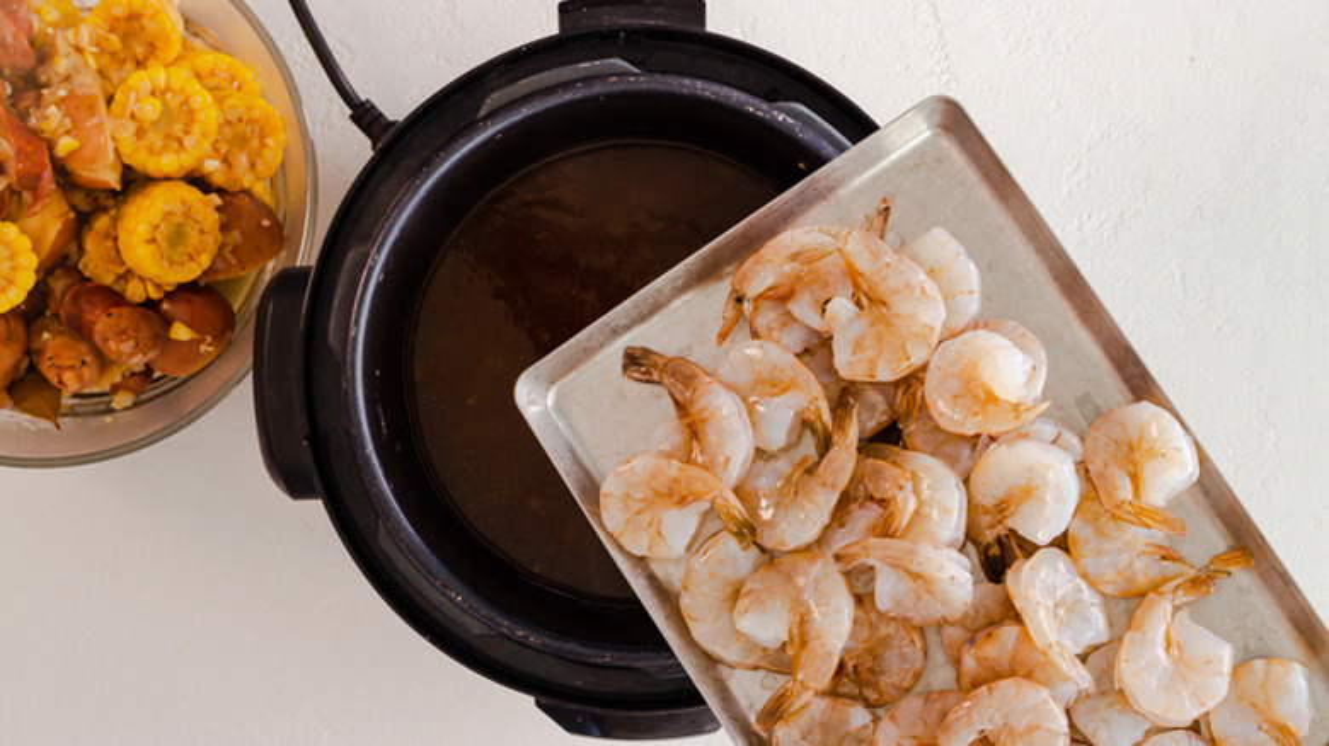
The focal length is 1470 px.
**Question:** Report the depth value at the raw shrimp at (796,624). Give it in m. Format: JSON
**Answer:** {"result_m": 0.556}

**Question:** Report the depth value at the shrimp tail at (1149,516). Give it in m. Format: JSON
**Answer:** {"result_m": 0.562}

**Question:** Report the depth value at the pot side handle at (283,384). Give it in m. Format: JSON
**Answer:** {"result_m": 0.652}

**Question:** Report the depth value at the corn on the cob piece at (162,121). Give it in m. Format: JSON
**Answer:** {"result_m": 0.633}

**Question:** Report the depth value at the point at (89,60). Give it in m. Format: JSON
**Answer:** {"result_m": 0.632}

**Question:** Report the depth value at the point at (764,583). Give it in m. Format: JSON
**Answer:** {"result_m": 0.564}

